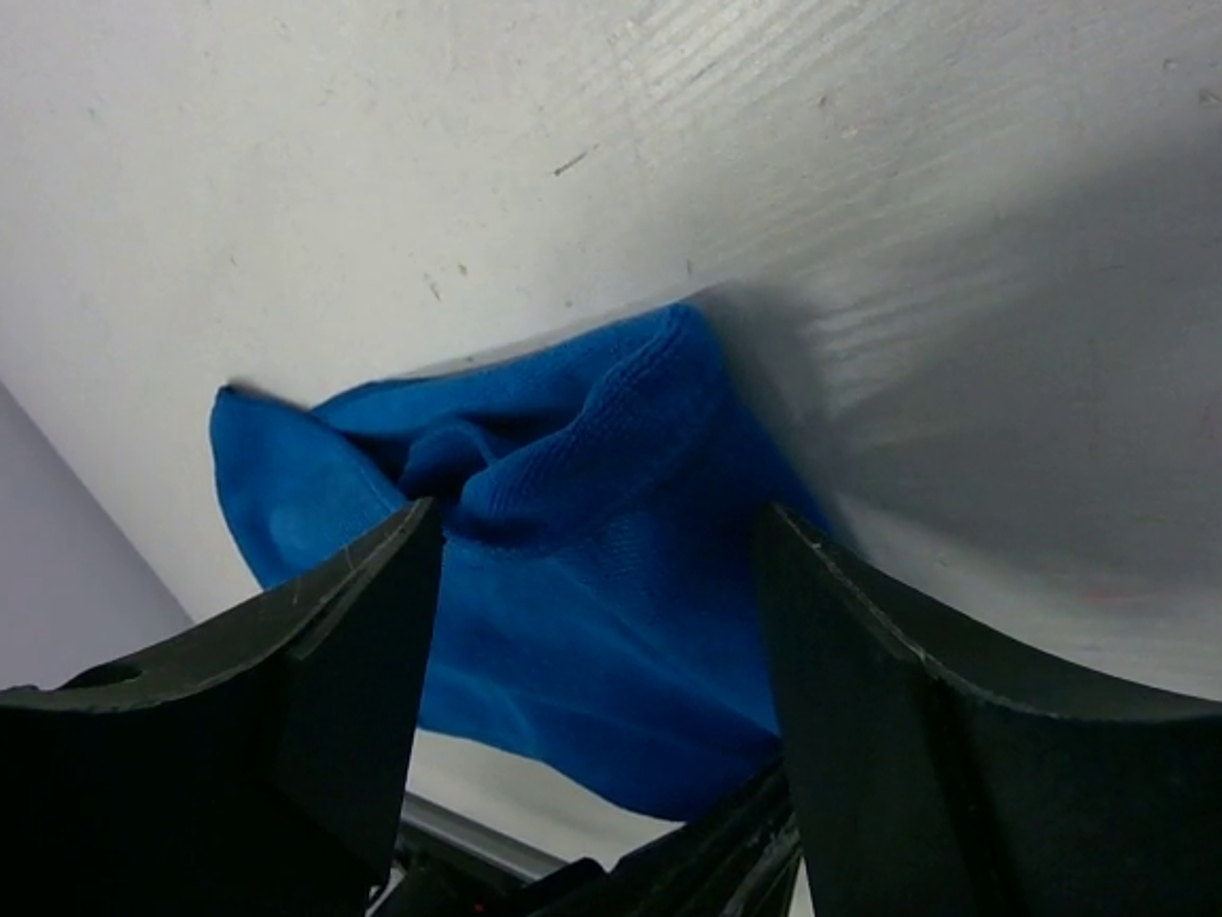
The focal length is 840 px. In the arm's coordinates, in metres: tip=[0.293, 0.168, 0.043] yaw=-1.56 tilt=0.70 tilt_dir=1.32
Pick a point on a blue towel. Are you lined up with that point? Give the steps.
Blue towel: pixel (601, 472)
Where the gripper would land, going straight down: (638, 482)
Gap right in the picture ≈ -0.007 m
Gap up in the picture ≈ -0.001 m
Picture right, in the arm's axes = (cos(yaw), sin(yaw)) = (cos(-1.56), sin(-1.56)) = (0.011, -1.000)
Picture up, in the arm's axes = (-sin(yaw), cos(yaw)) = (1.000, 0.011)
Move = gap right × picture right + gap up × picture up = -0.007 × (0.011, -1.000) + (-0.001) × (1.000, 0.011) = (-0.001, 0.007) m
New position = tip + move = (0.293, 0.168) + (-0.001, 0.007) = (0.292, 0.175) m
Length of the move = √((-0.001)² + 0.007²) = 0.007 m
Lined up (within 0.02 m)? 0.007 < 0.02, so yes
